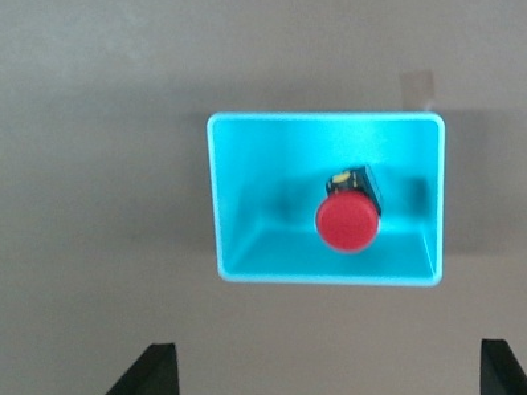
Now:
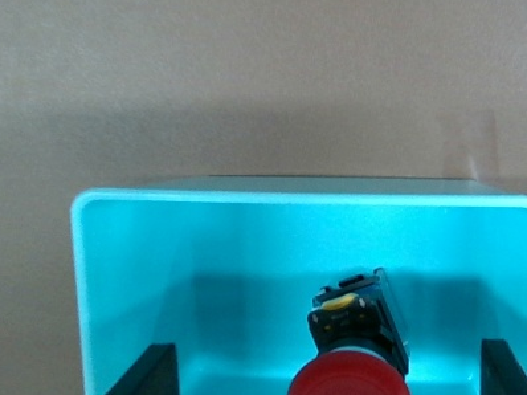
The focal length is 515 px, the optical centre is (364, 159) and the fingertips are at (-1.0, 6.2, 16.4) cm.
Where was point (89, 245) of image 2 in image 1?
[215, 146]
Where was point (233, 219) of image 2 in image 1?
[280, 135]
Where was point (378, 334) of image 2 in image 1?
[361, 189]
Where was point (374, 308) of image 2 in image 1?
[360, 179]
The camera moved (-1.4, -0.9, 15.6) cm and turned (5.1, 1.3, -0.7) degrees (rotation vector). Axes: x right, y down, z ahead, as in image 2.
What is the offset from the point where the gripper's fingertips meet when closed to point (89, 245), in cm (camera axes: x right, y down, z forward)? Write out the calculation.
Same point in image 1: (215, 146)
Lens distortion: small
Without the rotation = (215, 146) rotated by (-5.1, -1.3, 0.7) degrees = (202, 190)
Parallax in x = 202 - 89 = 113 px
Pixels from centre = 202 - 364 = -162 px
Depth = (focal length × move right - pixels from centre × move ahead) / parallax = (515 × (-1.4) - (-162) × 15.6) / 113 = (-721 - (-2527.2)) / 113 = 1806.2 / 113 = 16.0 cm
Right of the camera = (x - centre x) × depth / focal length = (89 - 364) × 16.0 / 515 = -8.5 cm
Down from the camera = (y - centre y) × depth / focal length = (245 - 159) × 16.0 / 515 = 2.7 cm
Offset = (right, down, depth) - fingertips = (-8.5, 2.7, 16.0) - (-1.0, 6.2, 16.4) = (-7.5, -3.5, -0.4) cm
Between the fingers? no
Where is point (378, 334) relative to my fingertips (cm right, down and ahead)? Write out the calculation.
Same point in image 1: (361, 189)
Lens distortion: small
Without the rotation = (361, 189) rotated by (-5.1, -1.3, 0.7) degrees = (349, 235)
Parallax in y = 235 - 334 = -99 px
Pixels from centre = 235 - 159 = 76 px
Depth = (focal length × move down - pixels from centre × move ahead) / parallax = (515 × (-0.9) - 76 × 15.6) / (-99) = (-463.5 - 1185.6) / (-99) = -1649.1 / (-99) = 16.7 cm
Right of the camera = (x - centre x) × depth / focal length = (378 - 364) × 16.7 / 515 = 0.5 cm
Down from the camera = (y - centre y) × depth / focal length = (334 - 159) × 16.7 / 515 = 5.7 cm
Offset = (right, down, depth) - fingertips = (0.5, 5.7, 16.7) - (-1.0, 6.2, 16.4) = (1.5, -0.5, 0.3) cm
Between the fingers? yes
